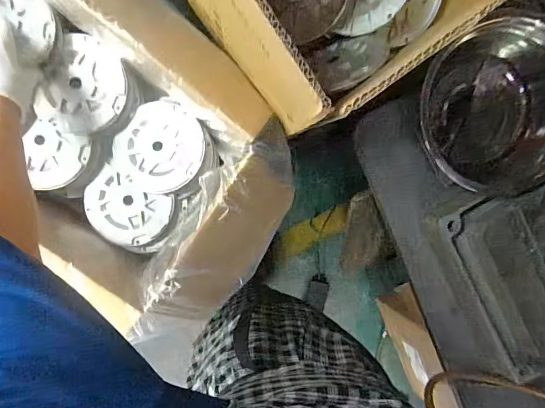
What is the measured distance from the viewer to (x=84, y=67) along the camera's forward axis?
55.8 cm

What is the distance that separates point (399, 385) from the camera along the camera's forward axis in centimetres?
135.2

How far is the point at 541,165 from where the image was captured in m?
0.59

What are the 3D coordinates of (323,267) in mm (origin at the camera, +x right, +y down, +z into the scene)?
(165, 222, 1338)

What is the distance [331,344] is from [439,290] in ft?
0.66

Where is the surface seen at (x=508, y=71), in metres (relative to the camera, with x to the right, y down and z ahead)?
(0.333, -0.183, 0.627)

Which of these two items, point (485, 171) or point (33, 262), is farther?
point (485, 171)

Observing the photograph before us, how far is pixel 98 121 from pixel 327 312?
1017 mm

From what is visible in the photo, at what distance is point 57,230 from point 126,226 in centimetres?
9.9

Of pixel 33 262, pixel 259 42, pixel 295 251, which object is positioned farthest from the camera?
pixel 295 251

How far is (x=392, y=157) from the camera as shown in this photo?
2.025ft

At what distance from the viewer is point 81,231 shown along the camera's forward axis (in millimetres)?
563

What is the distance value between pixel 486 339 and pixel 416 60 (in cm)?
50.2

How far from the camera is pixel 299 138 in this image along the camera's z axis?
1313 mm

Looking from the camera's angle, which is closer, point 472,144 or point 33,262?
point 33,262

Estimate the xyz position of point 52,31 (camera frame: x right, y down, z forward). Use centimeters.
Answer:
(-29.7, -22.8, 52.7)

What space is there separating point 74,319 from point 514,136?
0.64 metres

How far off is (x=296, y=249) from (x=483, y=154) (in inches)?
30.62

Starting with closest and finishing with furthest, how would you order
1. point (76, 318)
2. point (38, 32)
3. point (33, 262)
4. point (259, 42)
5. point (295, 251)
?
point (76, 318), point (33, 262), point (38, 32), point (259, 42), point (295, 251)

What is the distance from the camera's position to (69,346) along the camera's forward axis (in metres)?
0.22

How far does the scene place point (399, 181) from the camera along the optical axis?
615 millimetres

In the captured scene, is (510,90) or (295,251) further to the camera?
(295,251)

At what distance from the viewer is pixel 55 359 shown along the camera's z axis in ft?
0.68
